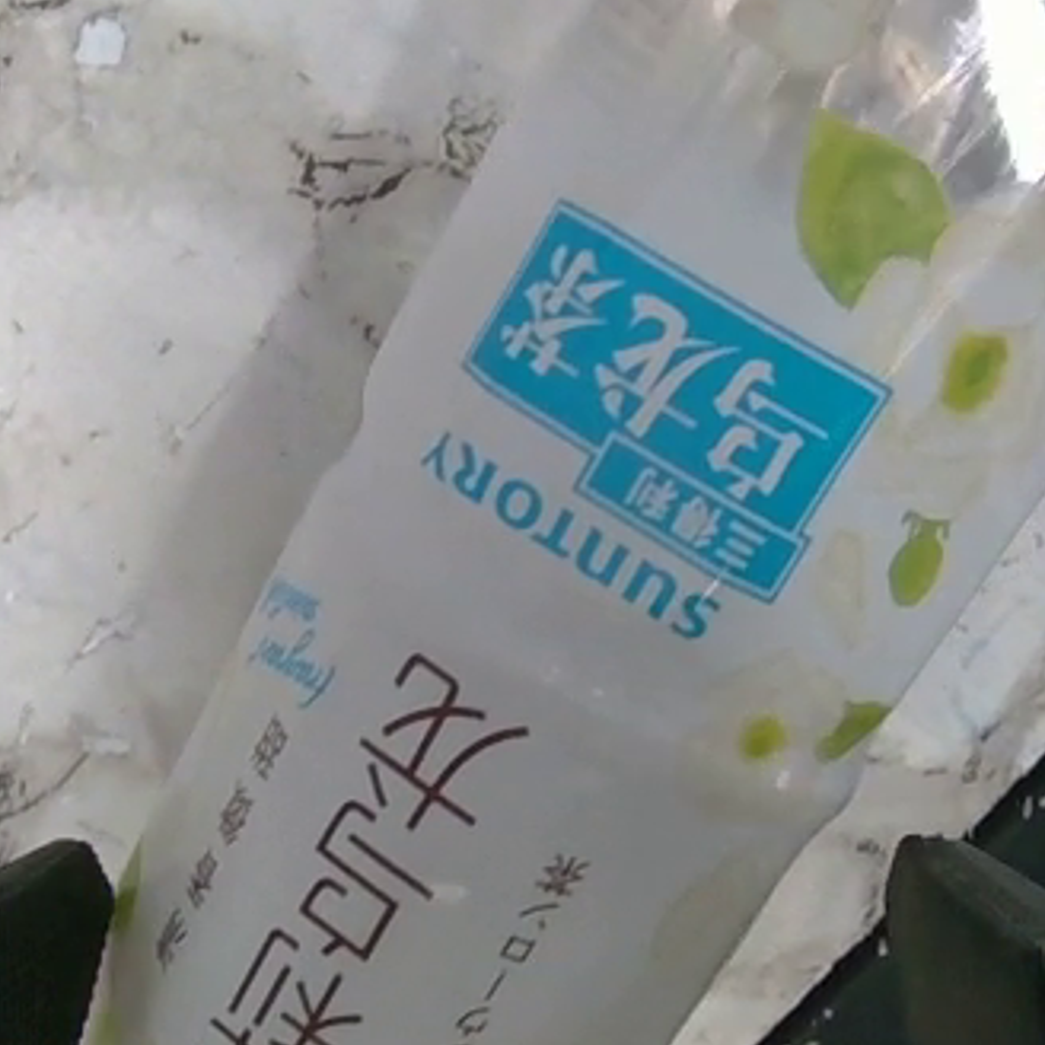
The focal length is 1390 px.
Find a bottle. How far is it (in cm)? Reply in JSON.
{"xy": [890, 148], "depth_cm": 10.4}
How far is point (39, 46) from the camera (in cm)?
14.7
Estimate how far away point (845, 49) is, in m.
0.103
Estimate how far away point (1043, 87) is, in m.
0.104
